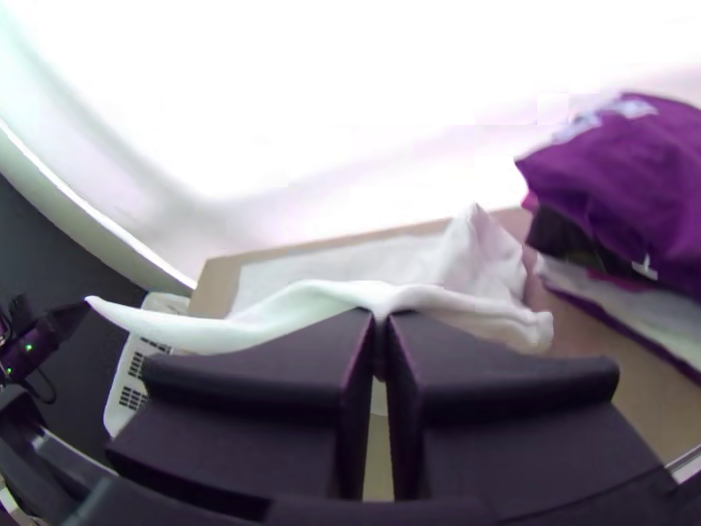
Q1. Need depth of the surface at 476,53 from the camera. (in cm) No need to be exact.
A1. 34

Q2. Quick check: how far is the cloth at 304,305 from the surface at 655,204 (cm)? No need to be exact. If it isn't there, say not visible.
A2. 24

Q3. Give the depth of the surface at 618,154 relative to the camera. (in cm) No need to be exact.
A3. 18

